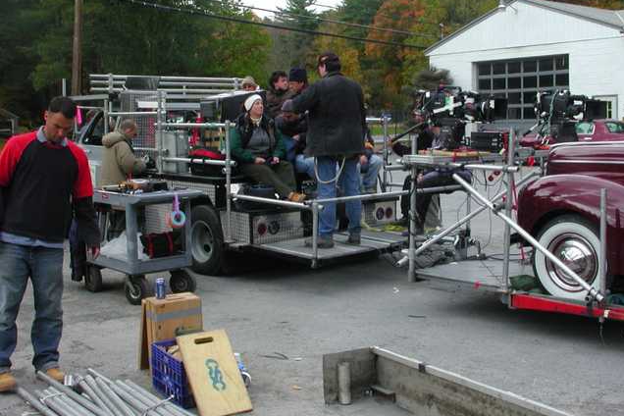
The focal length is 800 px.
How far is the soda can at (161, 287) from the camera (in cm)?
595.3
